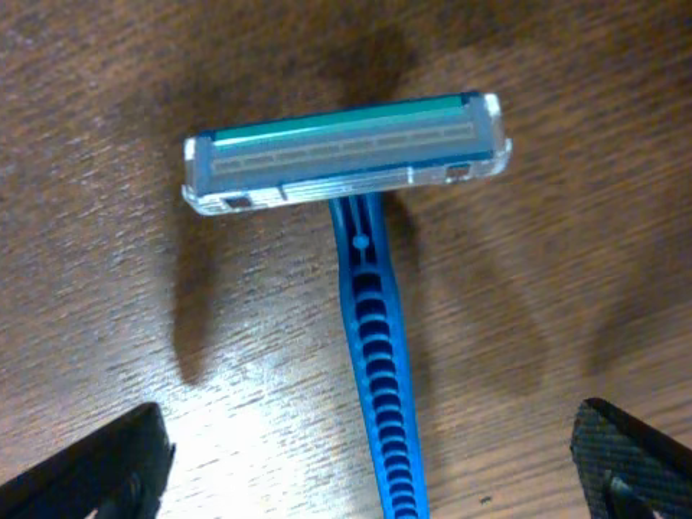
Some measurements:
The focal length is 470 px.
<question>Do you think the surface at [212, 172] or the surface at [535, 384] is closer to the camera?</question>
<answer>The surface at [212, 172].</answer>
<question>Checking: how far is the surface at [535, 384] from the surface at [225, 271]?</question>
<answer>7.0 centimetres.</answer>
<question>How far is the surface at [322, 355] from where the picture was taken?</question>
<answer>10.0 centimetres.</answer>
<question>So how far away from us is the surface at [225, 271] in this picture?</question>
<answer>9.1 centimetres.</answer>
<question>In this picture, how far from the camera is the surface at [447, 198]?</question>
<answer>8.2 centimetres.</answer>
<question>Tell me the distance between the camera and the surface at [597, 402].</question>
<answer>8.6 centimetres.</answer>
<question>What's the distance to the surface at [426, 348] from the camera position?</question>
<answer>9.8 centimetres.</answer>
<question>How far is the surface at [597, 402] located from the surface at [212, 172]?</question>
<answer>8.0 centimetres.</answer>
